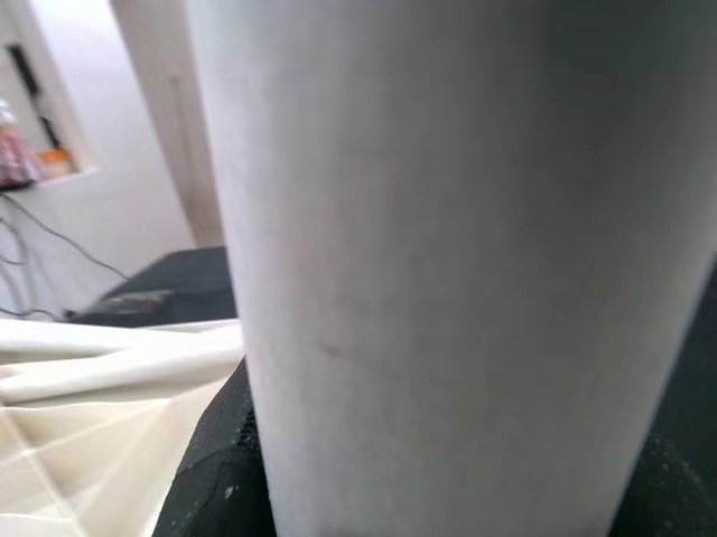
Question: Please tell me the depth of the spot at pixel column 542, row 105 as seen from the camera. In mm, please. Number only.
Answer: 48

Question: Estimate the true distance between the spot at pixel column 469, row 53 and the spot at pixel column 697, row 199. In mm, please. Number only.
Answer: 32

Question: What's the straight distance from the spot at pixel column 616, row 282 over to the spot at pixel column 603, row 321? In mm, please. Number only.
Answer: 5

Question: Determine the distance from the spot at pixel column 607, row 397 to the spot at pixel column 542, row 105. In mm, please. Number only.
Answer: 37

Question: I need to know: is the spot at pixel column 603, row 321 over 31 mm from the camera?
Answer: Yes

